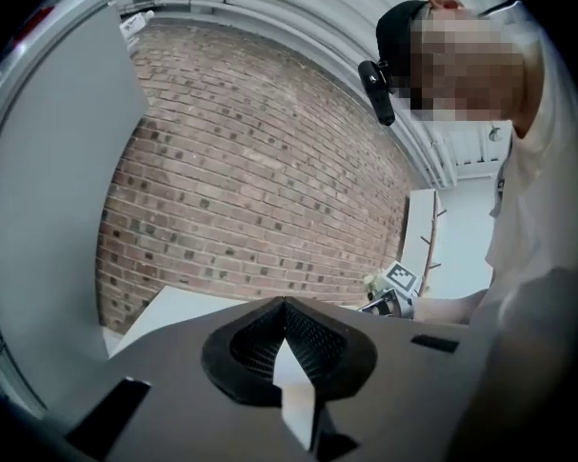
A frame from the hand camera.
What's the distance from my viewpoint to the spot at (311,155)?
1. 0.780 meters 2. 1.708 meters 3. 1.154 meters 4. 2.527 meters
1.
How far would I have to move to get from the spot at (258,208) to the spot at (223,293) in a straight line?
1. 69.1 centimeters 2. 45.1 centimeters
2.
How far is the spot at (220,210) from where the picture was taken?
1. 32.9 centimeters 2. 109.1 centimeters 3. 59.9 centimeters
3.
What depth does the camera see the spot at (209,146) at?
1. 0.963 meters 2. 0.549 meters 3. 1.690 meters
2.
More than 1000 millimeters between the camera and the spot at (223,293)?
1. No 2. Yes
1.
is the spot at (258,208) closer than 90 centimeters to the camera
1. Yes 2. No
1.
